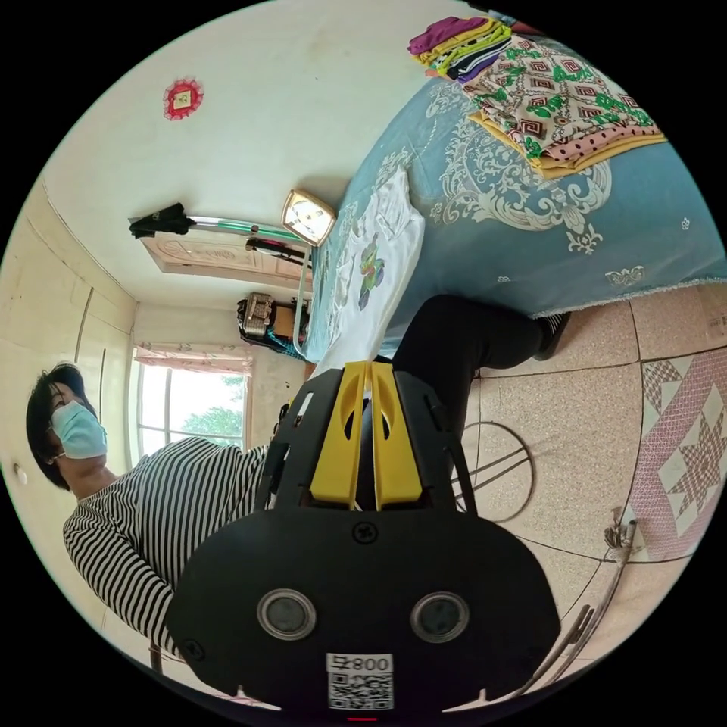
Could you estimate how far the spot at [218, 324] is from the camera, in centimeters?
368.0 centimeters, roughly.
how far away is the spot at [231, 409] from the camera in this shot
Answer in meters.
I'd say 3.942 meters.
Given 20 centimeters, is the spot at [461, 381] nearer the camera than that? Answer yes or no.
no
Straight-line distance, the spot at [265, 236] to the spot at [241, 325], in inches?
Roughly 71.8 inches.
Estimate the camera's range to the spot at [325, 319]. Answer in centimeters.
138.7 centimeters from the camera.
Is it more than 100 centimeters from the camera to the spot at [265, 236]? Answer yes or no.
yes
